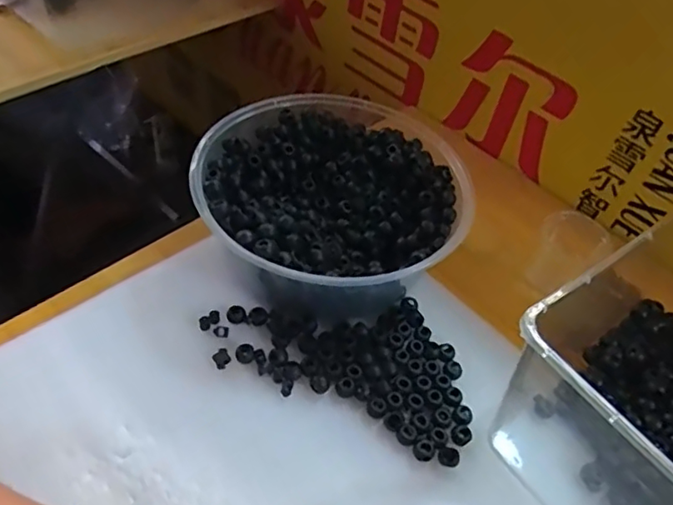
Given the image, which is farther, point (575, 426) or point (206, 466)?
point (575, 426)

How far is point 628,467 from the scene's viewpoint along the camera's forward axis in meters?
0.43

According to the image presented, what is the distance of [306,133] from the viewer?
1.910 ft

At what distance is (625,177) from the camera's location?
0.61 m

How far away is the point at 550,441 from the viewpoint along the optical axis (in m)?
0.45

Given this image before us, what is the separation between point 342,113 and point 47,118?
0.69 metres

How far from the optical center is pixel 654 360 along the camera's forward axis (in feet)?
1.65

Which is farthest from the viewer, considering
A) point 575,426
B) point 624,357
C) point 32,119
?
point 32,119

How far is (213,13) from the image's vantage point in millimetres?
843

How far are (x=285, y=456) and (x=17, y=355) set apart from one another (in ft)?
0.76

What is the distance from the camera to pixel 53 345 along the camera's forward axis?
0.46 metres

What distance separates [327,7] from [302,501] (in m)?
0.69

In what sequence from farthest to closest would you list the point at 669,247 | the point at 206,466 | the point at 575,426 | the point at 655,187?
1. the point at 669,247
2. the point at 655,187
3. the point at 575,426
4. the point at 206,466

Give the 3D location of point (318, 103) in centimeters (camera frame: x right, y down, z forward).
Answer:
(-1.9, -15.7, 58.9)

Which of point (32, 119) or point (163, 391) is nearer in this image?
point (163, 391)

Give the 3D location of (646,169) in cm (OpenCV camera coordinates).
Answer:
(32.8, -8.7, 59.0)

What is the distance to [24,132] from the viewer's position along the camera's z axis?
1.02m

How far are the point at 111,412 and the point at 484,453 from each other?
0.29 m

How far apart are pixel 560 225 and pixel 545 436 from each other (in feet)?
0.69

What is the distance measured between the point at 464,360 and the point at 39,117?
2.939 feet

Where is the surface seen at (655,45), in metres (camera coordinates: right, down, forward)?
(0.520, -0.338, 0.911)

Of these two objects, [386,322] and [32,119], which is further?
[32,119]

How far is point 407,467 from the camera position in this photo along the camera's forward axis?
424 millimetres
